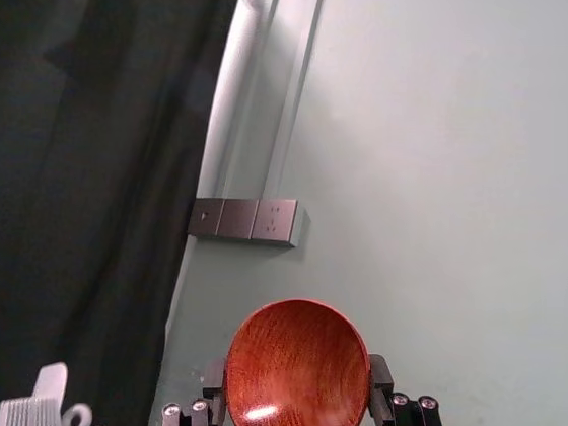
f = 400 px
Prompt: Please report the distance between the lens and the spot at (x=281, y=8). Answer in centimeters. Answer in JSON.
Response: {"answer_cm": 105.3}

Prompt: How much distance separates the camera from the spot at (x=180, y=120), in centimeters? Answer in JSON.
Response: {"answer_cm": 91.5}

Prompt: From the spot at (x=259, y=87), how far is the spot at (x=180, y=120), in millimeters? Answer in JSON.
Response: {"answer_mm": 215}

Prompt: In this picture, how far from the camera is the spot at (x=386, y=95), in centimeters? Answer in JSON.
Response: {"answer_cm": 82.3}

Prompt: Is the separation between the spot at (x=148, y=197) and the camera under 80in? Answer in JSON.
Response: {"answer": true}

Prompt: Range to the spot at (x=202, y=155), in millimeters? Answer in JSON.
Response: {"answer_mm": 944}

